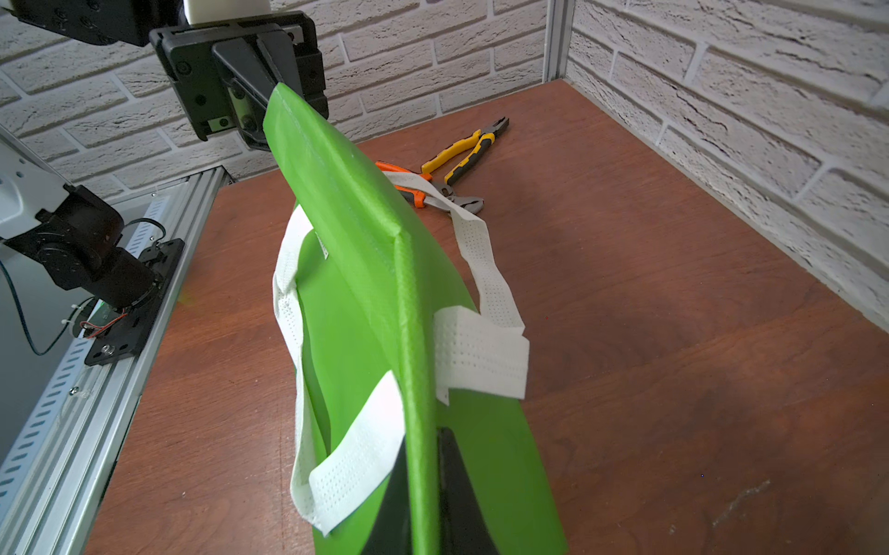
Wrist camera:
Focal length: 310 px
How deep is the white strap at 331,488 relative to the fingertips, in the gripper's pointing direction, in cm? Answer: Approx. 4.1 centimetres
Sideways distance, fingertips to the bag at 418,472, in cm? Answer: 0.3 centimetres to the left
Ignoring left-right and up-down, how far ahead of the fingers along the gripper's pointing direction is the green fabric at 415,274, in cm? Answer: Approx. 1.7 centimetres
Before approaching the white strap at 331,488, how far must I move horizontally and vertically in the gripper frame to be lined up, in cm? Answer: 5.4 centimetres to the left / 8.8 centimetres down
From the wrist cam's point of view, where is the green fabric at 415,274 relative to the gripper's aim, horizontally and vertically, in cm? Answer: 0.5 centimetres to the left / 4.8 centimetres up
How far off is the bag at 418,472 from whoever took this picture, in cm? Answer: Approx. 6.6 centimetres
